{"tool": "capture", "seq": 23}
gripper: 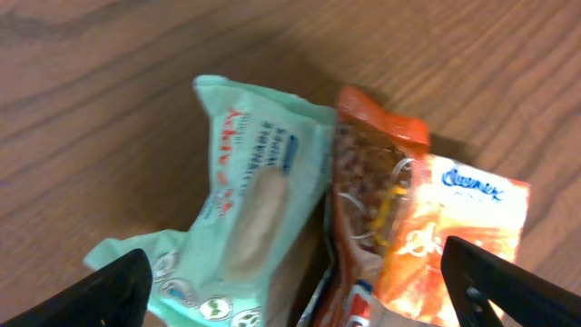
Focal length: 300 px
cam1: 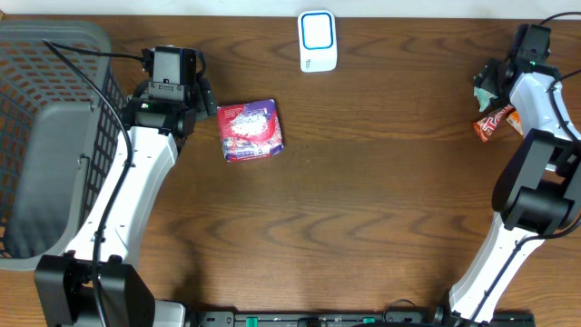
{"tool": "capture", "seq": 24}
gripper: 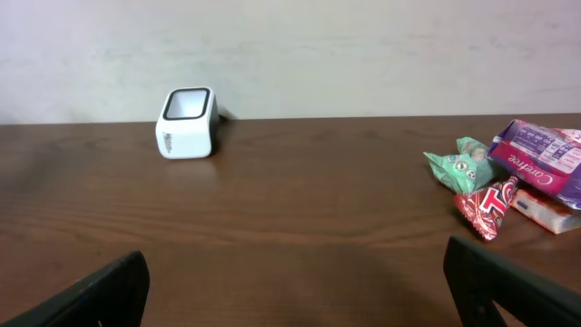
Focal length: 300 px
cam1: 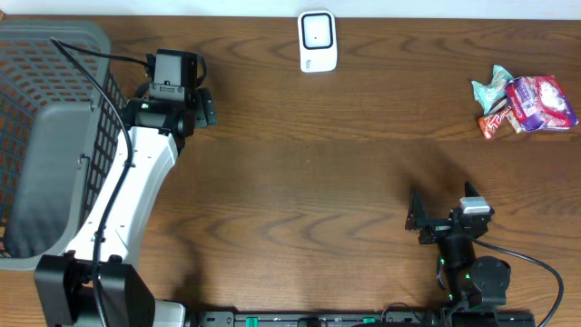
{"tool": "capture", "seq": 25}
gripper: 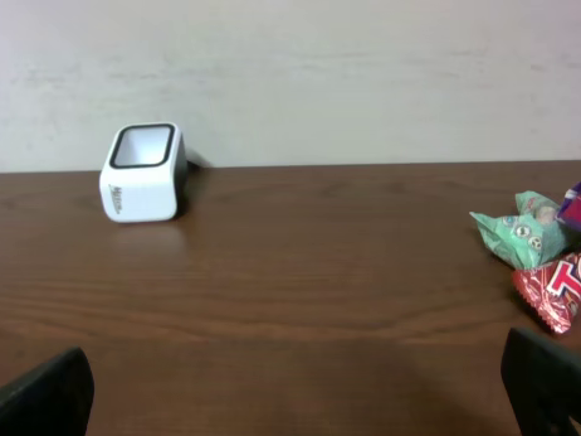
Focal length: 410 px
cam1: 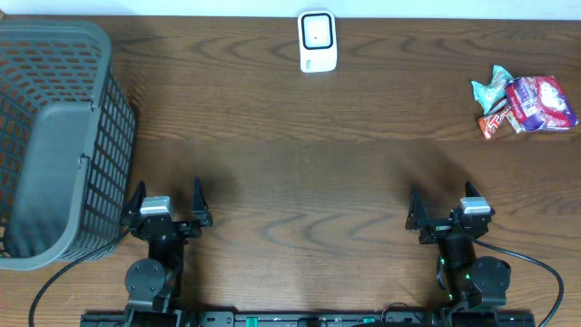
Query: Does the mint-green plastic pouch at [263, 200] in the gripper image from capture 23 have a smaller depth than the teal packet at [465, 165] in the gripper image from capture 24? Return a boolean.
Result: True
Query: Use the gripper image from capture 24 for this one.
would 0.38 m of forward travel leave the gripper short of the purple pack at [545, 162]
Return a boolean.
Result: False
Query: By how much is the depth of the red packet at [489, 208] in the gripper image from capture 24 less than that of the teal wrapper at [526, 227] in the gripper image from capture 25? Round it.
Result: 0.07 m
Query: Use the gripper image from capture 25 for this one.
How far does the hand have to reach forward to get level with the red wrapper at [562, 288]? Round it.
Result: 0.19 m
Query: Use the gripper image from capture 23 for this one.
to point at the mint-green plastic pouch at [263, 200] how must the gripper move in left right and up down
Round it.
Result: Left by 0.01 m and up by 0.01 m
